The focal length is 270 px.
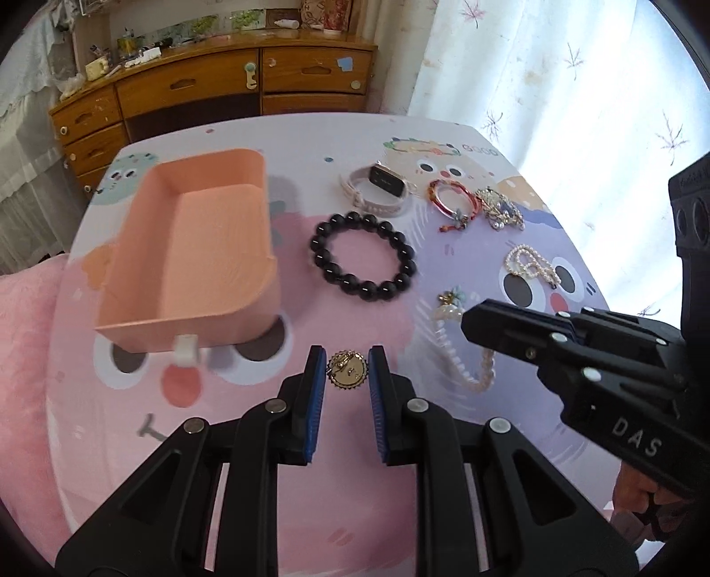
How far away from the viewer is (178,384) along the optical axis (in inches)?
6.13

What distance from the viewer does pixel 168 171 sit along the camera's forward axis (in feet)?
0.725

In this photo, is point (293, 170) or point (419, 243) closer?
point (419, 243)

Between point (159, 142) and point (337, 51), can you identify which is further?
point (337, 51)

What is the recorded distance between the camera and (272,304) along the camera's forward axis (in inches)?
6.91

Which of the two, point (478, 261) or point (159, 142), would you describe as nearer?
point (478, 261)

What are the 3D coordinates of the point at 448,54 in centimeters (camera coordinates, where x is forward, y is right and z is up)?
(38.4, 20.3, 45.2)

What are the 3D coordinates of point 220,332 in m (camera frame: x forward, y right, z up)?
(0.159, -0.082, -0.035)

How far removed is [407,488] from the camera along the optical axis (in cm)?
14.0

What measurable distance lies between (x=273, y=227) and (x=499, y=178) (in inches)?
13.65

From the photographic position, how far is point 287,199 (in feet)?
0.862

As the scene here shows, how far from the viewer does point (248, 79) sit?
617mm

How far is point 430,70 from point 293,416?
0.617 metres

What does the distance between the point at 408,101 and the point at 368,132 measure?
1.009 ft

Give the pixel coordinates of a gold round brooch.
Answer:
(347, 370)

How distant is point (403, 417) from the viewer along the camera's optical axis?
77 millimetres

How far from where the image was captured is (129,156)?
11.27 inches

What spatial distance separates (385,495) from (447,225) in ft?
0.846
